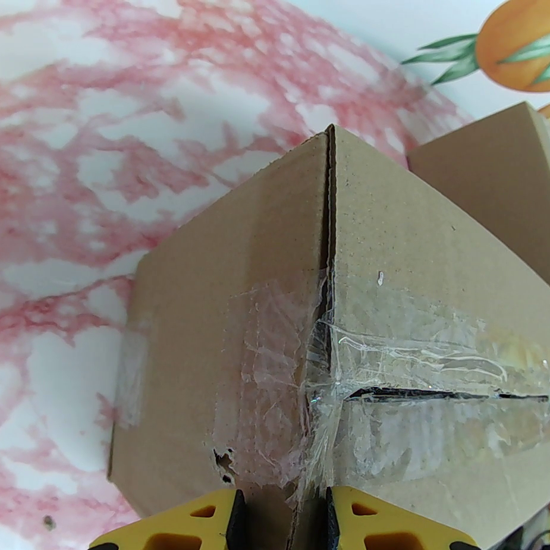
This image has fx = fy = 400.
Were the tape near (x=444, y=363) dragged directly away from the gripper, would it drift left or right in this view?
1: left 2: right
2
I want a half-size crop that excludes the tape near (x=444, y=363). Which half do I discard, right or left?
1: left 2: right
2
